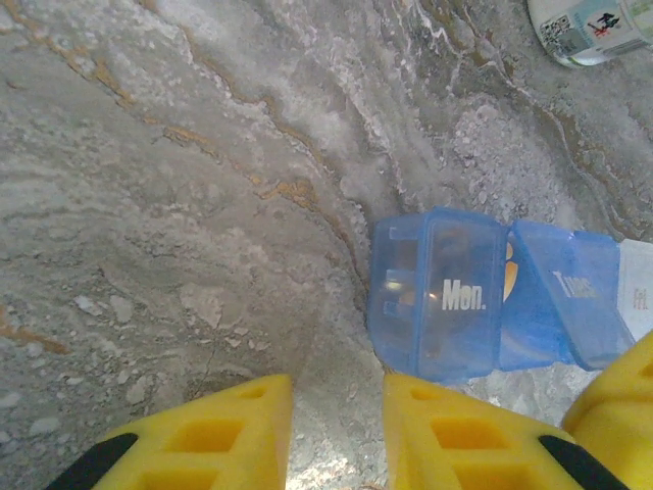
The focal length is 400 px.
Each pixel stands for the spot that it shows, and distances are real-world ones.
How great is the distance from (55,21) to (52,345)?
59 mm

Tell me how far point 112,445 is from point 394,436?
4.9cm

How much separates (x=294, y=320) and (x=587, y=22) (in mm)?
133

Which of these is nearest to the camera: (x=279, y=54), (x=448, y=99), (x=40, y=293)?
(x=40, y=293)

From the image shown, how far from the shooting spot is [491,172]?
132 mm

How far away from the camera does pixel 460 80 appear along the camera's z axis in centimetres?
12.4

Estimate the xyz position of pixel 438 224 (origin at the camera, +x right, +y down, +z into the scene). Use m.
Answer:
(0.024, -0.005, 0.091)

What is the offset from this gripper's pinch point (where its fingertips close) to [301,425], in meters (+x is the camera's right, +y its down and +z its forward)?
(-0.009, 0.009, 0.005)

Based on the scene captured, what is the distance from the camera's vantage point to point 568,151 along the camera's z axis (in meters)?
0.154

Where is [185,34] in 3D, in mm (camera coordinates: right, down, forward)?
(-31, -45, 84)

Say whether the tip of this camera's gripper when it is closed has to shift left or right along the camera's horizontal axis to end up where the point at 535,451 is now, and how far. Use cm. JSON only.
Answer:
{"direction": "right", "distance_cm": 2.8}

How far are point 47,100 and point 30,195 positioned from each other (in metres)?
0.018

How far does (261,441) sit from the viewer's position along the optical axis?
0.062m

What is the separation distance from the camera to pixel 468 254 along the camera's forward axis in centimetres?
9.6

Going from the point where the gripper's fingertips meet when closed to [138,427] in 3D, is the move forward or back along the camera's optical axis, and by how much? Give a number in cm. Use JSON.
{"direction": "back", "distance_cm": 2.7}

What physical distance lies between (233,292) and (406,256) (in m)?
0.041

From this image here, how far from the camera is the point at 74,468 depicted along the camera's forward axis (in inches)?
2.17

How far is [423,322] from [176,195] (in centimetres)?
6.0

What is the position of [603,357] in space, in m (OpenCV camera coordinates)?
(0.066, 0.027, 0.096)

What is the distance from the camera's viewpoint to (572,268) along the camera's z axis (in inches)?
4.08

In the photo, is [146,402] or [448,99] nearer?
[146,402]

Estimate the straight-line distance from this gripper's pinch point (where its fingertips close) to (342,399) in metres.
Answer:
0.012

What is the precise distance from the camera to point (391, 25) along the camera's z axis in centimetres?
11.1

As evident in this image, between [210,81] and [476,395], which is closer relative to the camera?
[210,81]

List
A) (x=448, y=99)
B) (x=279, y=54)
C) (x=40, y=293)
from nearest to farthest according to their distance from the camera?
(x=40, y=293), (x=279, y=54), (x=448, y=99)

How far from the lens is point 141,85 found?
80mm
